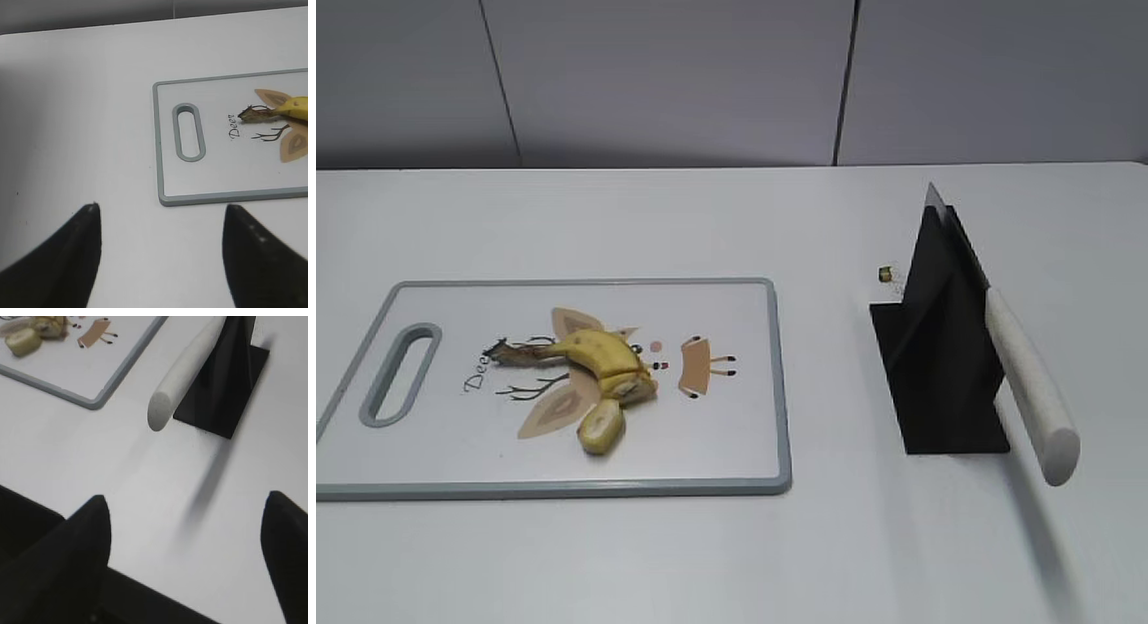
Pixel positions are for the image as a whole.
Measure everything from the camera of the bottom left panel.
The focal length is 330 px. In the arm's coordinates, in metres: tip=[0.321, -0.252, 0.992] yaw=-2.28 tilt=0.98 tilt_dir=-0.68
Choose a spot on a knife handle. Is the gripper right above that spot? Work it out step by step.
Knife handle: at (185, 367)
Spot straight below the gripper: (196, 602)
Error right in the picture ≈ -0.001 m
Error up in the picture ≈ 0.150 m
Picture right, in the arm's axes = (cos(yaw), sin(yaw)) = (cos(-2.28), sin(-2.28)) = (-0.651, -0.759)
Picture up, in the arm's axes = (-sin(yaw), cos(yaw)) = (0.759, -0.651)
Move = error right · picture right + error up · picture up = -0.001 · (-0.651, -0.759) + 0.150 · (0.759, -0.651) = (0.115, -0.097) m
Goal = tip + move = (0.321, -0.252) + (0.115, -0.097) = (0.436, -0.349) m
Length of the move = √(0.115² + (-0.097)²) = 0.150 m
Lined up (within 0.02 m)? 0.150 ≥ 0.02, so no
